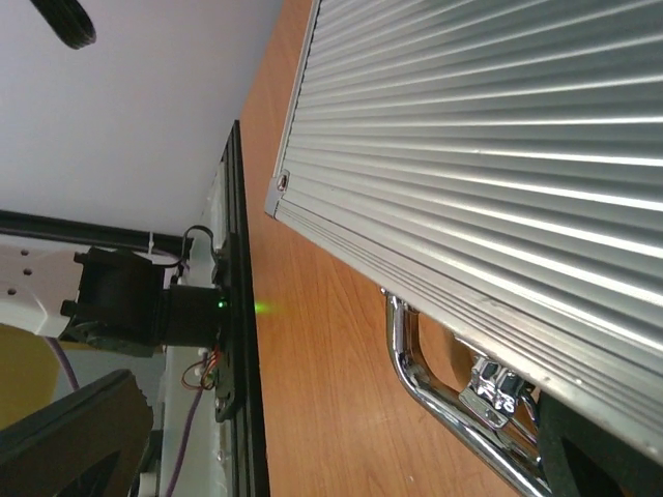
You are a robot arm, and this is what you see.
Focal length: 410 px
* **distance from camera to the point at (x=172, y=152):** 62.8 centimeters
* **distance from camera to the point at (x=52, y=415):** 6.7 centimeters
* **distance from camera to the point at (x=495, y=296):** 8.0 centimeters
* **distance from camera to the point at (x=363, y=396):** 19.4 centimeters
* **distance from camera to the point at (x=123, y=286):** 35.9 centimeters
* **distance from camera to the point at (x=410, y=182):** 10.5 centimeters
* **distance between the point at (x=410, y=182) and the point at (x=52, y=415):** 8.9 centimeters
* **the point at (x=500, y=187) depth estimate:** 8.5 centimeters
